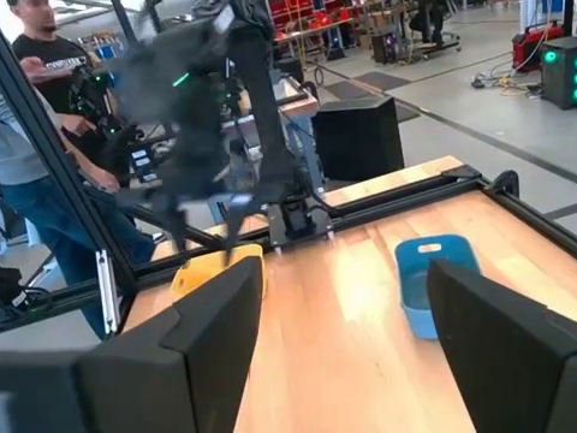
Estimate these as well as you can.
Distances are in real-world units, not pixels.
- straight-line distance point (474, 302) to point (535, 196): 2.468m
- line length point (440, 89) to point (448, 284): 4.950m
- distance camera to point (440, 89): 4.467m
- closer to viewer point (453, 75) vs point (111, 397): point (111, 397)
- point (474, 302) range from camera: 0.080m
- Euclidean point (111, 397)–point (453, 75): 5.584m
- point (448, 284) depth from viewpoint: 0.091m
